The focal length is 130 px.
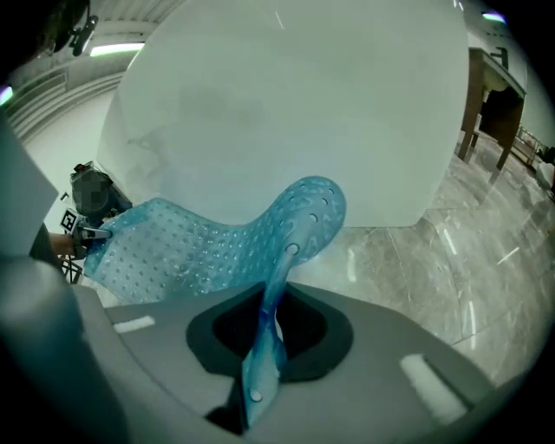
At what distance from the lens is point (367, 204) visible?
0.302 meters

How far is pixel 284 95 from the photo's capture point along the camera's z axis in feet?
1.307

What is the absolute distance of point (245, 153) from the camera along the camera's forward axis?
0.298 metres

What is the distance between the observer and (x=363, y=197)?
0.976 ft
